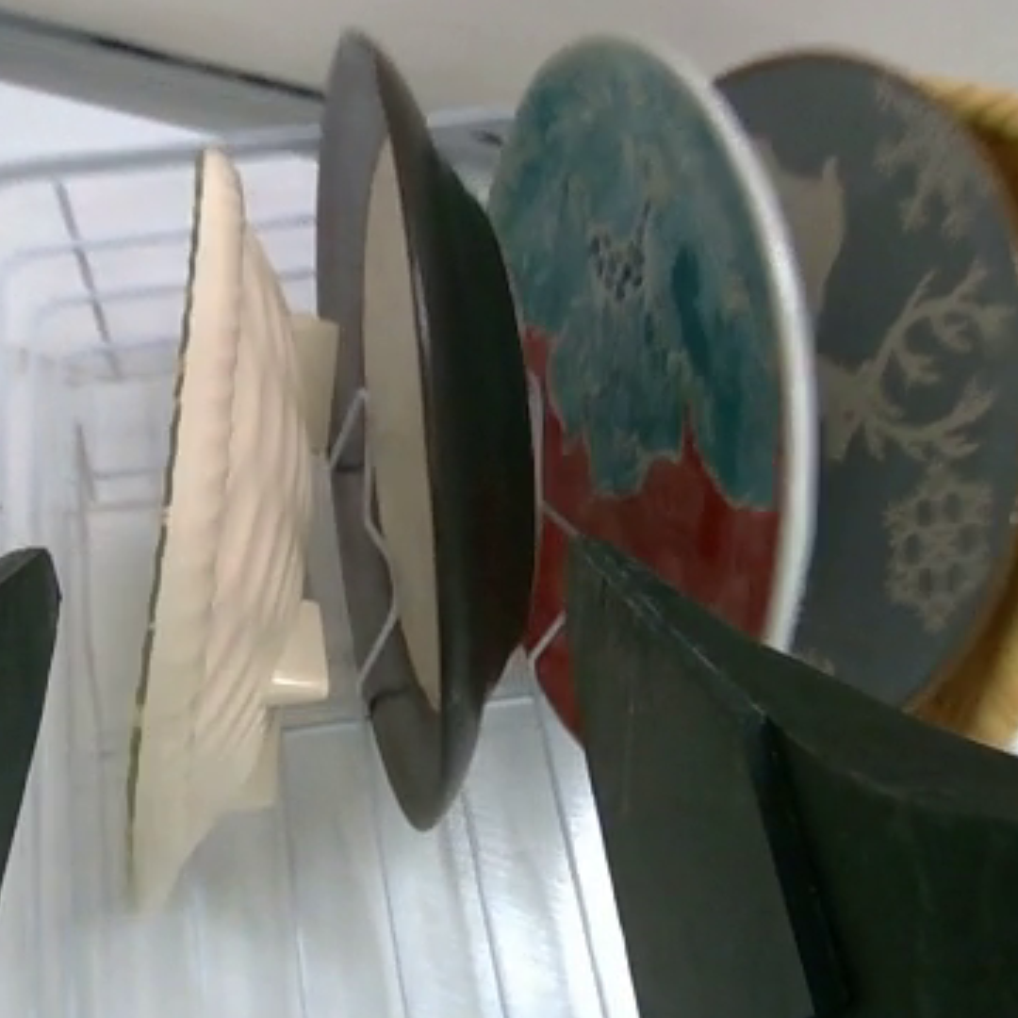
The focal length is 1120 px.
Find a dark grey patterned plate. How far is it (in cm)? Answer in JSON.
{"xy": [894, 366], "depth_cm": 28.9}
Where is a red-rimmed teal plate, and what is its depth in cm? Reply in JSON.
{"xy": [654, 309], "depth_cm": 32.1}
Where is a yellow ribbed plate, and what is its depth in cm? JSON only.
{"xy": [230, 535], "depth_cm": 19.8}
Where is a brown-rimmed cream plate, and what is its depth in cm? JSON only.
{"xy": [434, 451], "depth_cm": 22.3}
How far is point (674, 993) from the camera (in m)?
0.10
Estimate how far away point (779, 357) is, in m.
0.23
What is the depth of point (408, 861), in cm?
38.1
